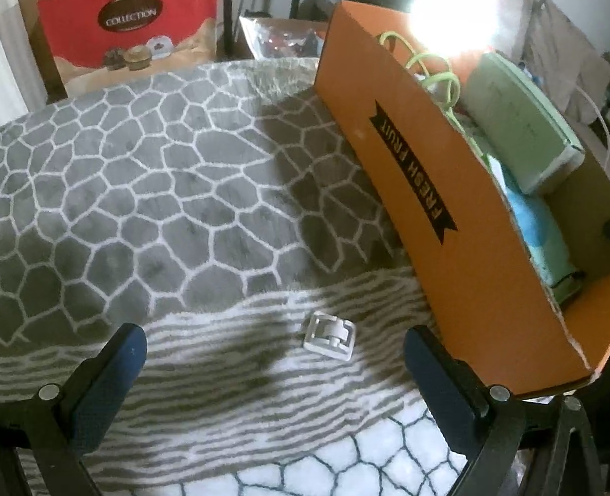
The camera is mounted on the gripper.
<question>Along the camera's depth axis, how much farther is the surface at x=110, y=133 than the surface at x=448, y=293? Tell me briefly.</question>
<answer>33 mm more distance.</answer>
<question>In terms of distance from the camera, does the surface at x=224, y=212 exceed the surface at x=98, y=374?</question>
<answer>Yes.</answer>
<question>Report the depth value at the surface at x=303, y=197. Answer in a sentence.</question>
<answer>The camera is 207 mm from the surface at x=303, y=197.</answer>
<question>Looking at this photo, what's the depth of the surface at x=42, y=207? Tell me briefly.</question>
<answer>Estimated at 160 mm.</answer>
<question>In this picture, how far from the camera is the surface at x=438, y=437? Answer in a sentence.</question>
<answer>It's 149 mm away.</answer>
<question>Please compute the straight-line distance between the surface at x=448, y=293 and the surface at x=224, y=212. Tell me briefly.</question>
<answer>approx 145 mm</answer>
